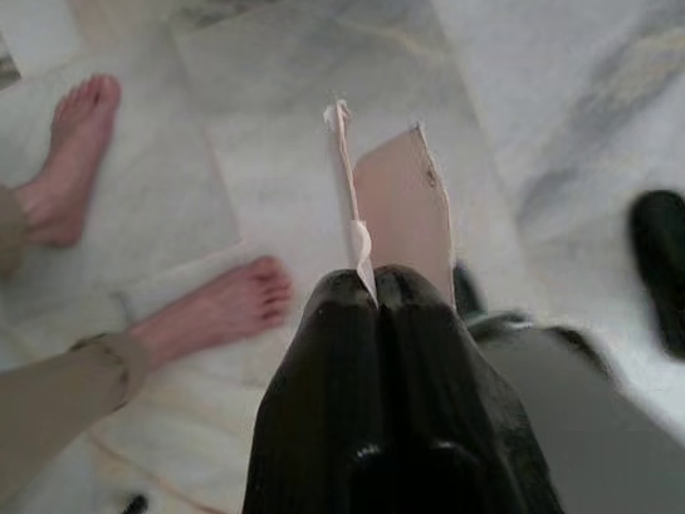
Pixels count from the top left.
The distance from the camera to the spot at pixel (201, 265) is 69 cm.
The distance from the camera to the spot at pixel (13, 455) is 41 cm.
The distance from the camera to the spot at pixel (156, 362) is 59 cm.
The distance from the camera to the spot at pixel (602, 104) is 59 cm.
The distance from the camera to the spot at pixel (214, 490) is 71 cm.
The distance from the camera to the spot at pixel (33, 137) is 73 cm.
